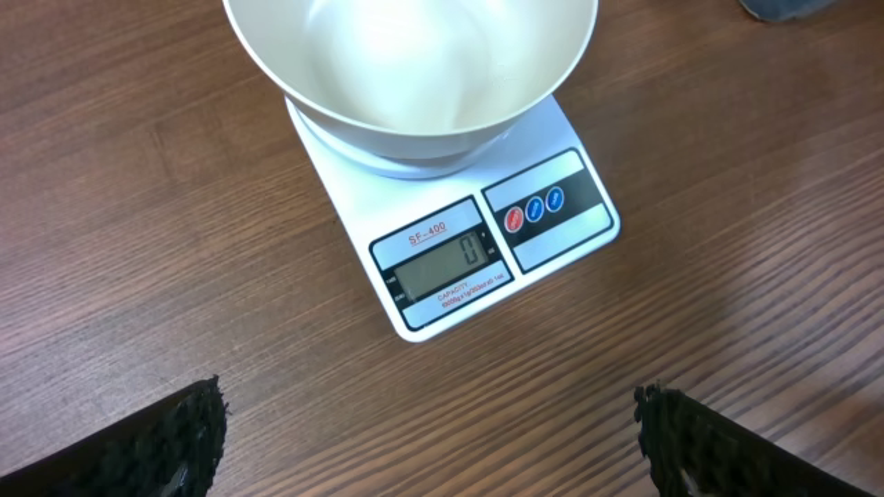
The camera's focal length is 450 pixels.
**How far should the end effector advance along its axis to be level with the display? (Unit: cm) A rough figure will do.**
16 cm

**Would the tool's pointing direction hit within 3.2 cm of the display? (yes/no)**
no

